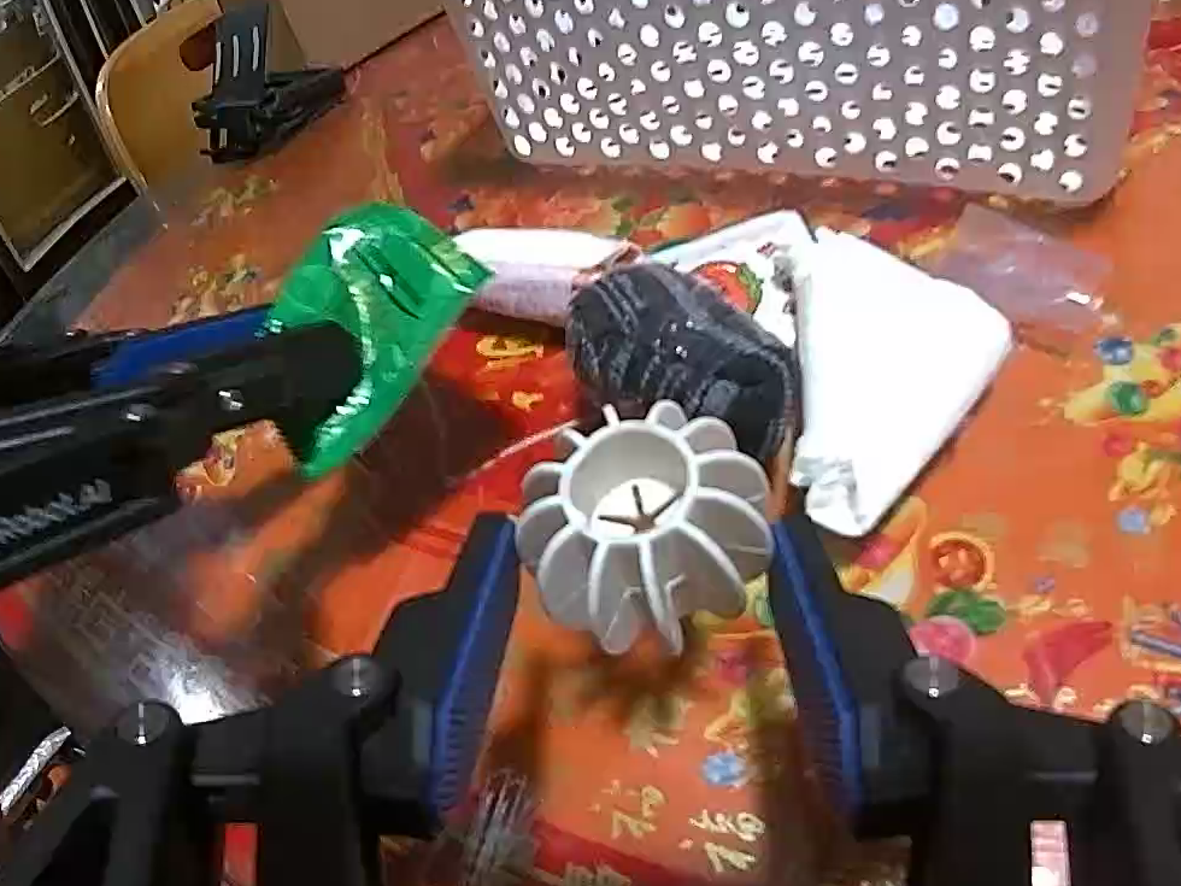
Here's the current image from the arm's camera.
the depth move for the white ribbed ball at 642,538 to reach the white folded cloth at 891,368, relative to the camera, is farther
In this photo, the way the white folded cloth at 891,368 must go, left or right, to reach the white ribbed ball at 642,538 is left.
Sliding the white folded cloth at 891,368 over to the white ribbed ball at 642,538 would move it in the image in this vertical direction: down.
